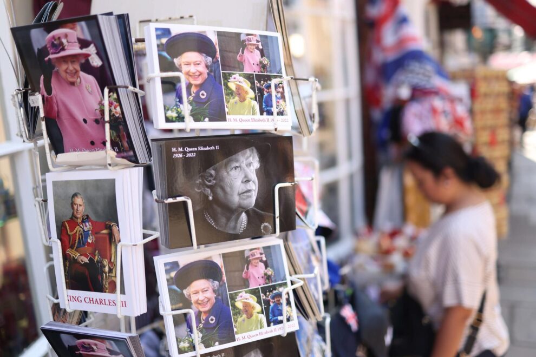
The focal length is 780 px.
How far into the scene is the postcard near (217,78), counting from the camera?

About 80.4 cm.

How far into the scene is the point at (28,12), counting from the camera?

About 88.6 cm.

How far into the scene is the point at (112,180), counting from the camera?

About 77.8 cm.

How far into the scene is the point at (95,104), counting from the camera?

About 78.0 cm.

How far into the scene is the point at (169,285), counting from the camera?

About 79.9 cm.

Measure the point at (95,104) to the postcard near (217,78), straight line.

My estimate is 12.7 cm.

